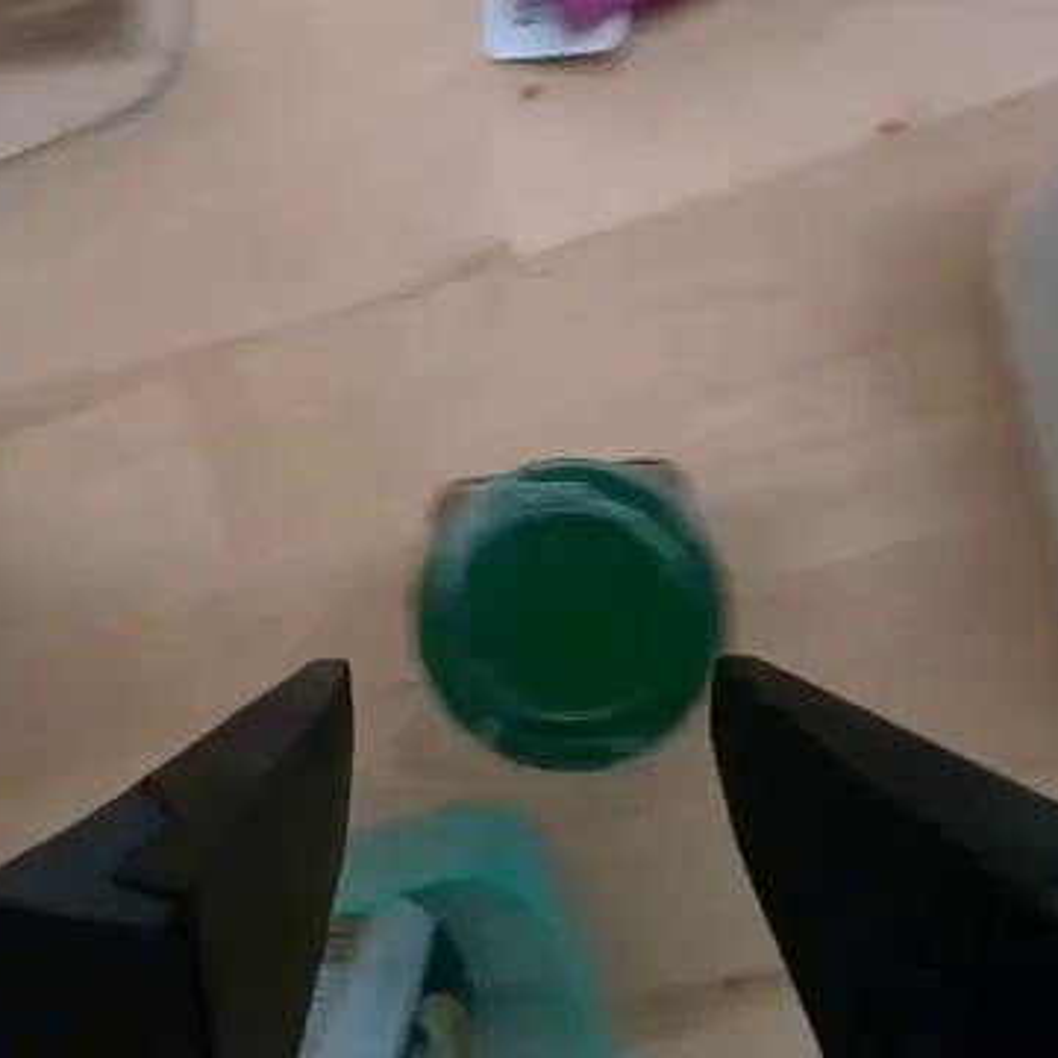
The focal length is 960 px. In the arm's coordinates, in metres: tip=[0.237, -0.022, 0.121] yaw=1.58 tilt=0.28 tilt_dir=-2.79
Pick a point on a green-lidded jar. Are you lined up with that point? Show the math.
Green-lidded jar: at (571, 592)
Going straight down, the gripper lands at: (521, 656)
Error right in the image ≈ 0.007 m
Error up in the image ≈ 0.009 m
Image right, in the arm's axes = (cos(yaw), sin(yaw)) = (cos(1.58), sin(1.58)) = (-0.009, 1.000)
Image up, in the arm's axes = (-sin(yaw), cos(yaw)) = (-1.000, -0.009)
Move = error right * image right + error up * image up = 0.007 * (-0.009, 1.000) + 0.009 * (-1.000, -0.009) = (-0.009, 0.007) m
Goal = tip + move = (0.237, -0.022) + (-0.009, 0.007) = (0.228, -0.015) m
Length of the move = sqrt((-0.009)^2 + 0.007^2) = 0.011 m
Lined up (within 0.02 m)? 0.011 < 0.02, so yes
